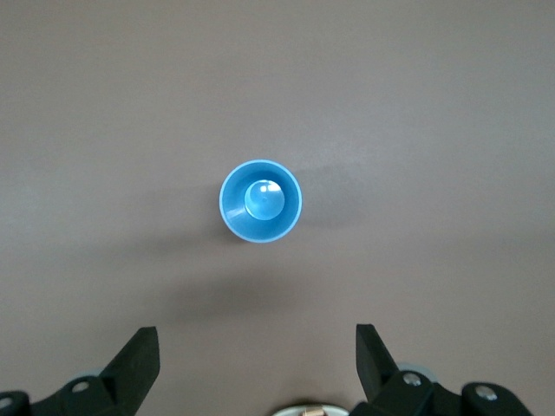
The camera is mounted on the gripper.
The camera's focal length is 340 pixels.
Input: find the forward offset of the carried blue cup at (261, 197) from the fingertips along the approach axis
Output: 0.272 meters more.
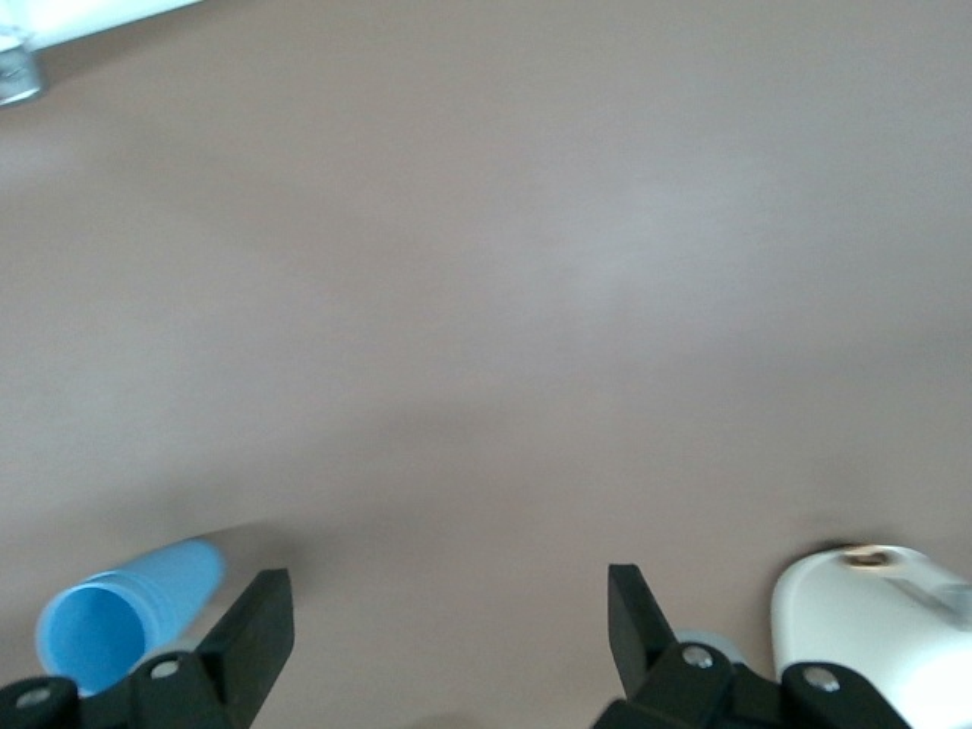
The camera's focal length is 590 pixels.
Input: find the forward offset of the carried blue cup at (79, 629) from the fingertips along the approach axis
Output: 0.256 meters more.
